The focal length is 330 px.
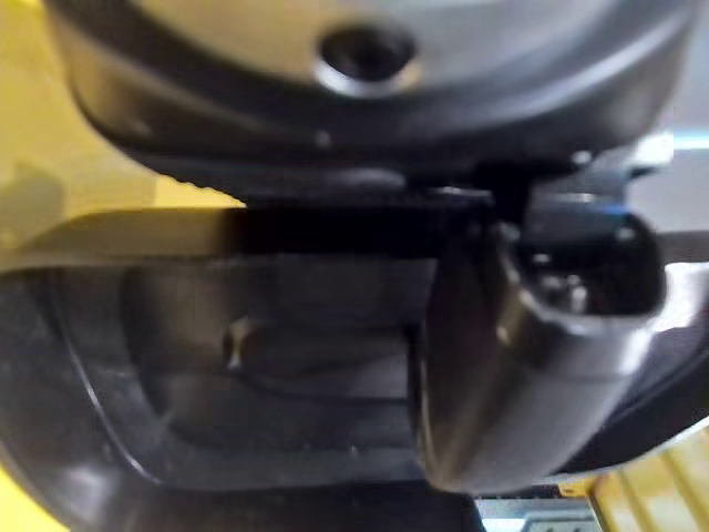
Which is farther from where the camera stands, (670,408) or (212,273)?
(670,408)

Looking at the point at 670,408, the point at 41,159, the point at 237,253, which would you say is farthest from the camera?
the point at 670,408

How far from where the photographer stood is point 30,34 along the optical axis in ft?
0.351

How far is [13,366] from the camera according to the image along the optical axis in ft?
0.295

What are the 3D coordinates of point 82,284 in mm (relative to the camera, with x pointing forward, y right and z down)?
(97, -84, 0)

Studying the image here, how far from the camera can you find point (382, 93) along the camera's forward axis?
44 mm

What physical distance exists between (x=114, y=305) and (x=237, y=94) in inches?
3.53

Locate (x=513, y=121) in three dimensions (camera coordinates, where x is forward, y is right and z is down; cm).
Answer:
(4.5, 1.9, -2.2)

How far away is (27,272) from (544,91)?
12.6cm

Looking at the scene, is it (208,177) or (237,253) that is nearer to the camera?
(208,177)

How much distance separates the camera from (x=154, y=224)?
0.089 meters

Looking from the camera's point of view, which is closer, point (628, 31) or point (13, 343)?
point (628, 31)

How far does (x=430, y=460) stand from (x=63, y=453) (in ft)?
0.396

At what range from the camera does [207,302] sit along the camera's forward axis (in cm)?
10.1

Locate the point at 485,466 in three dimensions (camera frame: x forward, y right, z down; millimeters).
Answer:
(67, 23, 37)

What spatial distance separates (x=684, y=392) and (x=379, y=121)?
0.214 metres

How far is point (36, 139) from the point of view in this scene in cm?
11.3

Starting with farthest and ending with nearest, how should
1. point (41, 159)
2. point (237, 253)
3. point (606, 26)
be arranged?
point (41, 159) > point (237, 253) > point (606, 26)

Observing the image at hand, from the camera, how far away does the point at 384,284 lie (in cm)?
9.3

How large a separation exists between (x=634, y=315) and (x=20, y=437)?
151 millimetres

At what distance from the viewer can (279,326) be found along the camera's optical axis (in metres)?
0.106

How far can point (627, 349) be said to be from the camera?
4.4cm

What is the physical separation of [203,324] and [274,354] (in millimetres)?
25
